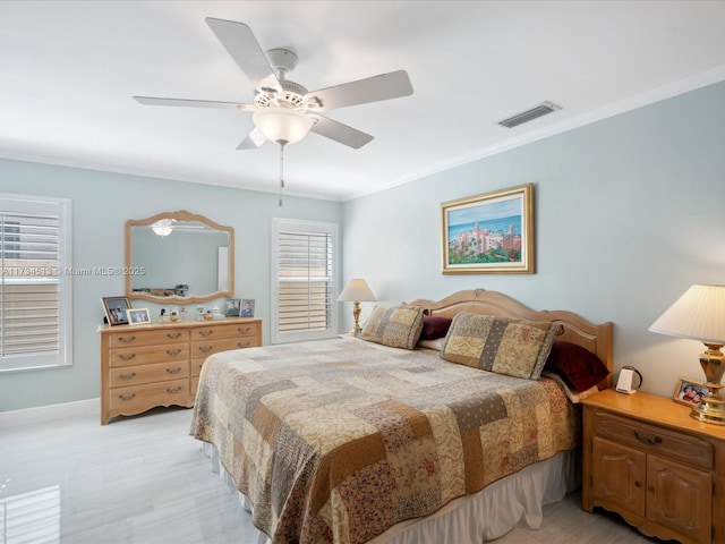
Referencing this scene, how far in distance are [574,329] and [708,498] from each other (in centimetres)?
115

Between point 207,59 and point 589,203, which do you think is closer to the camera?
point 207,59

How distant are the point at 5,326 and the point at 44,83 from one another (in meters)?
2.53

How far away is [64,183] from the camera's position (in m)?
3.74

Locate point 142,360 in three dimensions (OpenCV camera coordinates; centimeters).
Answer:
(-217, 87, 370)

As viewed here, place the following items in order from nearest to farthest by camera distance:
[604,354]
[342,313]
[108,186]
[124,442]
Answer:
[604,354] < [124,442] < [108,186] < [342,313]

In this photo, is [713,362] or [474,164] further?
[474,164]

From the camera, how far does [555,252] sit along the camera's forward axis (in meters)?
2.93

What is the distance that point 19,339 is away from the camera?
357 cm

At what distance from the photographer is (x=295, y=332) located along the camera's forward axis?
199 inches

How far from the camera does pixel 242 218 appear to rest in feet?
15.5

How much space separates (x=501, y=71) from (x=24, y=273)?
4.41 metres

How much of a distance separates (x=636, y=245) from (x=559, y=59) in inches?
51.5

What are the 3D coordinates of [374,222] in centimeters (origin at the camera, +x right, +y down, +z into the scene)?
(15, -63, 484)

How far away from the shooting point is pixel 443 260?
3.81 meters

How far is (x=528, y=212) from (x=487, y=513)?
218 centimetres

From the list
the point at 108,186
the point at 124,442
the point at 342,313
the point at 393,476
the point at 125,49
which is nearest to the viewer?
the point at 393,476

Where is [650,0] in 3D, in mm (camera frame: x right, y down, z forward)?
(1214, -1142, 1583)

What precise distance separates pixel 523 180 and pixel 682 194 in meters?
1.09

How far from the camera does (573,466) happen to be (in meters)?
2.48

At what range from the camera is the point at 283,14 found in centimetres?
165

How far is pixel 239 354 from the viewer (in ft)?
9.71

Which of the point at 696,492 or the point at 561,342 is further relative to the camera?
the point at 561,342
